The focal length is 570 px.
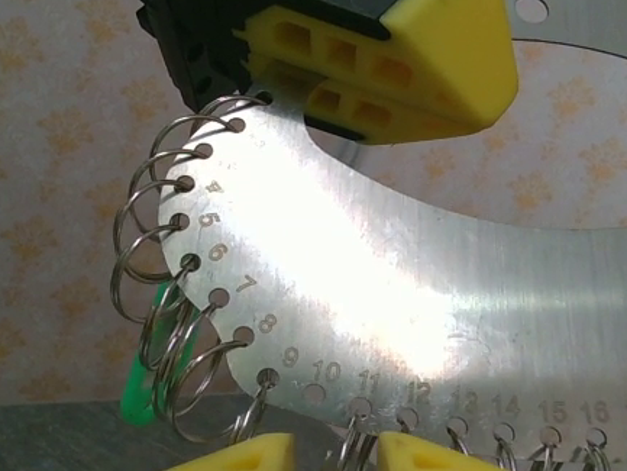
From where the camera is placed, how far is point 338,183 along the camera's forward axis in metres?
0.128

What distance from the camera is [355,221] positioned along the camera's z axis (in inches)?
4.89

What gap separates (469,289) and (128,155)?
607mm

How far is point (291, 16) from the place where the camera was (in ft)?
0.399

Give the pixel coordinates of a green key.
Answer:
(138, 393)

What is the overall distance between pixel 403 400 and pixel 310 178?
5.2 centimetres

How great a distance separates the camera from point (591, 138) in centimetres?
64.9

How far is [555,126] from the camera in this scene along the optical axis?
68.1 centimetres

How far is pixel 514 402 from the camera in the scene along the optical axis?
0.365 ft

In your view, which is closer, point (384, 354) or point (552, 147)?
point (384, 354)

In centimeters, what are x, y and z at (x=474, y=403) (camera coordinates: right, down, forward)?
(3.2, 3.3, 11.0)

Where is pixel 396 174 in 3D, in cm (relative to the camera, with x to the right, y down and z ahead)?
(12.2, -9.0, 83.6)

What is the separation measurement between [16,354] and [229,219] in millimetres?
640

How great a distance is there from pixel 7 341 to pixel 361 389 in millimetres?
648

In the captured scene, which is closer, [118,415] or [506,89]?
[506,89]

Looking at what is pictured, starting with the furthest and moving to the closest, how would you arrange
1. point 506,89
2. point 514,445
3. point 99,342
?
point 99,342 → point 506,89 → point 514,445

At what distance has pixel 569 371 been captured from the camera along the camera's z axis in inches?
4.50

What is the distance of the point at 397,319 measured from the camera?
0.116 m
